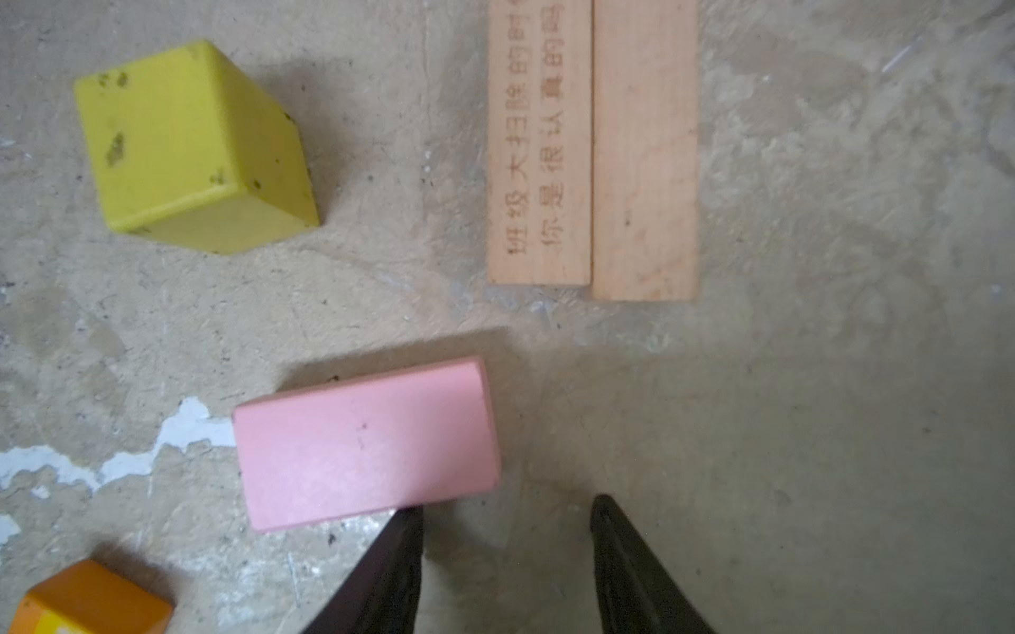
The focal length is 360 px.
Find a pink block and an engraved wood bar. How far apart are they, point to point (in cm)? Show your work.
Pink block: pixel (389, 441), depth ≈ 8.3 cm
Engraved wood bar: pixel (541, 31), depth ≈ 8.4 cm
Gap in the image plane ≈ 9.7 cm
Depth gap = 8.4 - 8.3 = 0.1 cm
Total distance = √(gap in the image plane² + depth gap²) = √(9.7² + 0.1²) = 9.7 cm
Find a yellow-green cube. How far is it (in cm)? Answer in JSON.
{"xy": [195, 152], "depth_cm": 7.0}
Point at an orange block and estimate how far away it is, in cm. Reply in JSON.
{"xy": [82, 602], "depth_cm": 9.0}
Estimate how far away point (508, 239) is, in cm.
8.4
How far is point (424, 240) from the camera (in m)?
0.099
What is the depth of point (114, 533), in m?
0.100
